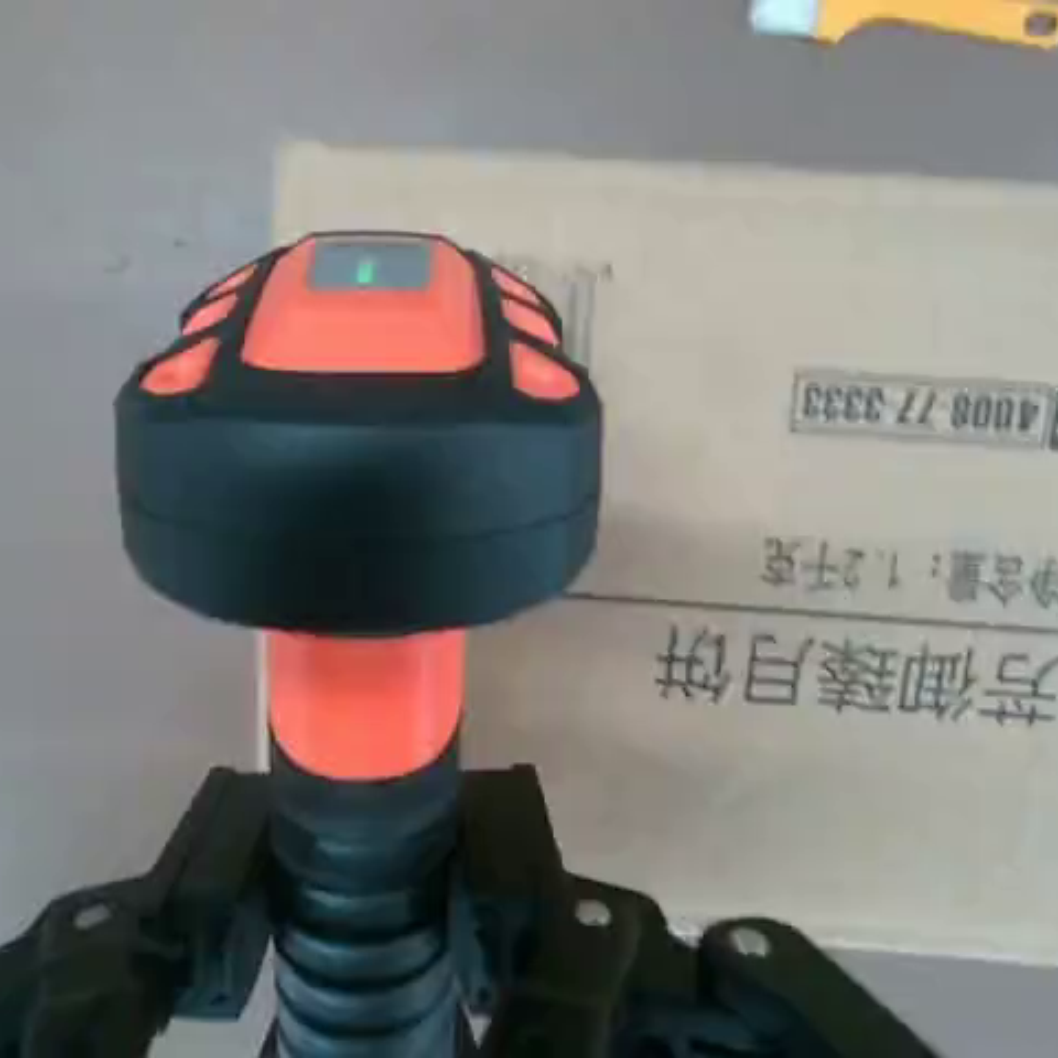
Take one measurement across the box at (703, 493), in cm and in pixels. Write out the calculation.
True size ≈ 18.7 cm
Edge pixels: (683, 910), (720, 170)
Size in the image = √((720 - 683)² + (910 - 170)²) = 741 px
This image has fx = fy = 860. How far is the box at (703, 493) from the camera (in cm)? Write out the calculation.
Distance = focal length · true size / size in the image = 860 · 18.7 / 741 = 21.7 cm
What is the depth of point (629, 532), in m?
0.21
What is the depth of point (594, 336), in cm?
20.3
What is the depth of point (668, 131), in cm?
41.5
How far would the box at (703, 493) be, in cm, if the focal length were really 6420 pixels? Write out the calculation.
Distance = focal length · true size / size in the image = 6420 · 18.7 / 741 = 162.0 cm
